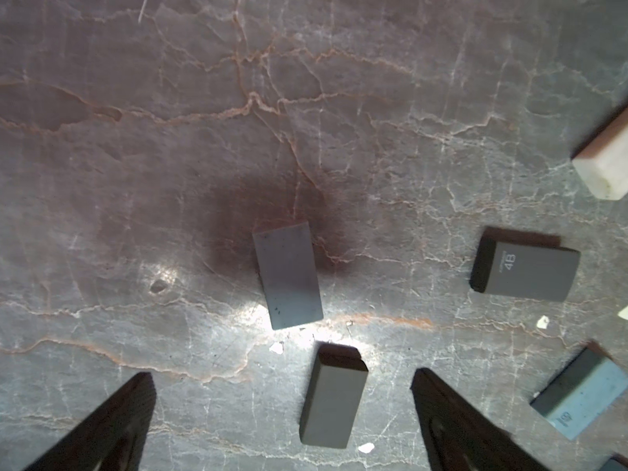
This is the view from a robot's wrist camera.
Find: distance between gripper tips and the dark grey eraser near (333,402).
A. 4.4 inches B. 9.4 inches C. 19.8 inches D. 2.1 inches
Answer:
D
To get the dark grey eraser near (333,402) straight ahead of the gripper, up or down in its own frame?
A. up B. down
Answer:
B
